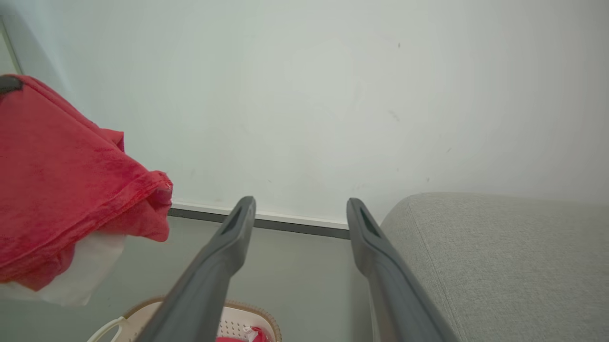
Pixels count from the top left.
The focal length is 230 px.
(1) the camera and the basket at (x=248, y=313) less than 200 millimetres apart?
Solution: No.
(2) distance from camera to the seat at (x=499, y=256) in mm? Roughly is fine. Spell it out.
Solution: Two hundred eighty-two millimetres.
(3) i need the depth for the spot at pixel (x=296, y=183)
Use mm. Roughly is fine. Spell it out.
Solution: Seven hundred sixty millimetres.
(4) Is the distance from the camera to the spot at pixel (x=271, y=218) greater than the distance to the spot at pixel (x=165, y=44)?
Solution: Yes.
(5) Tell me the distance from the viewpoint to the spot at pixel (x=478, y=24). Use mm. Roughly is fine. Spell it out.
Solution: Four hundred eighty-five millimetres.
(6) quick q: the spot at pixel (x=446, y=129) farther from cam than the spot at pixel (x=446, y=14)?
Solution: Yes.
(7) Tell me if the spot at pixel (x=289, y=180) is nearer to the camera than 340 millimetres.
Solution: No.
(8) How far is the basket at (x=248, y=313) located from the seat at (x=499, y=256) in mm? Roughly is fine. Spell it out.
Solution: Four hundred eighteen millimetres.
